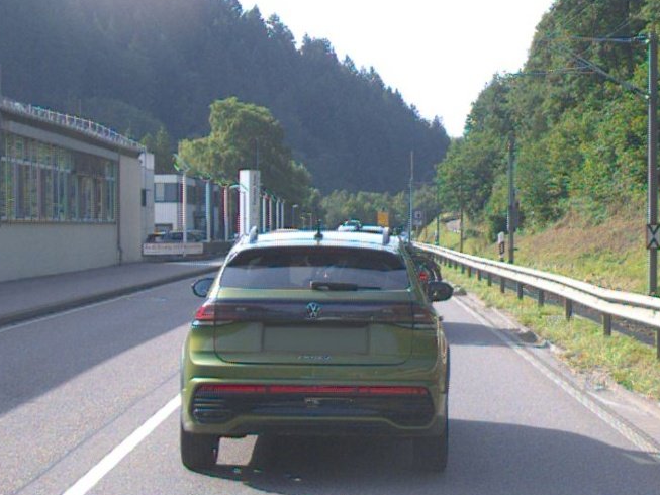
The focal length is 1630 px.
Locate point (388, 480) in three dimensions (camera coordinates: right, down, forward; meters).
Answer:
(0.37, 1.38, 10.14)

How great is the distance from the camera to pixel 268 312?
378 inches

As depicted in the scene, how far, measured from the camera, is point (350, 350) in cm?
958

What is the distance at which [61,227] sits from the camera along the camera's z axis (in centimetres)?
4885

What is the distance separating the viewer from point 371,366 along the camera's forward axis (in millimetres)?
9540

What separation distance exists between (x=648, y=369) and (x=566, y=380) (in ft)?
3.92

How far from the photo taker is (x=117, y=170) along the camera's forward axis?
5944 cm

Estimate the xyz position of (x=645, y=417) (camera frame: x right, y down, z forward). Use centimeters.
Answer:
(270, 139, 1387)

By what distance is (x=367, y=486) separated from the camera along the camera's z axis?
393 inches

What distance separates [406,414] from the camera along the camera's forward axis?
950 cm

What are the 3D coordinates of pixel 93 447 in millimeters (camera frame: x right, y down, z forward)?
(-1671, 1351, 11681)

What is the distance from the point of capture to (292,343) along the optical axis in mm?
9647

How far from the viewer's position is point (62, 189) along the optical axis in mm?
49133
